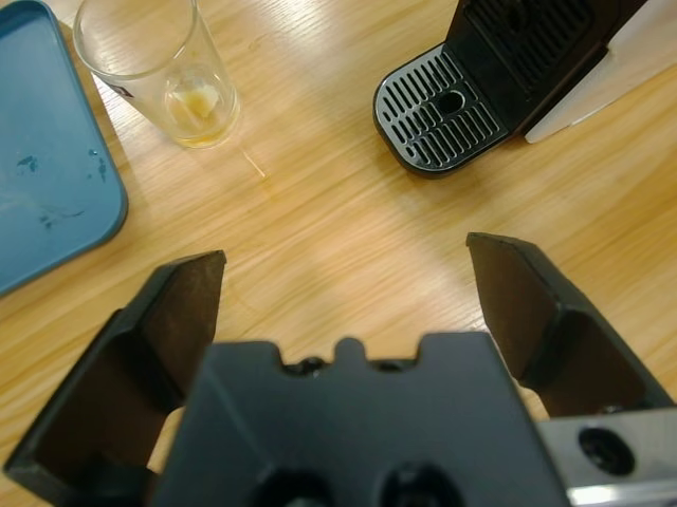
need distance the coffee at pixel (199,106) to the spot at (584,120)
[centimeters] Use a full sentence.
The distance from the coffee at pixel (199,106) to the spot at (584,120) is 28.7 centimeters.

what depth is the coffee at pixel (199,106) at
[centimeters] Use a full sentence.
The coffee at pixel (199,106) appears at a camera distance of 20.1 centimeters.

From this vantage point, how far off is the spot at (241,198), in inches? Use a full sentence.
The spot at (241,198) is at a depth of 9.5 inches.

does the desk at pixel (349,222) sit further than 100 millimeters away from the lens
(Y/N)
Y

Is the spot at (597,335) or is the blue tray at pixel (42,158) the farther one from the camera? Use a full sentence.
For the spot at (597,335) versus the blue tray at pixel (42,158), the deeper object is the blue tray at pixel (42,158).

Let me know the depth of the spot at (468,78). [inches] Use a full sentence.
The distance from the camera to the spot at (468,78) is 8.7 inches.

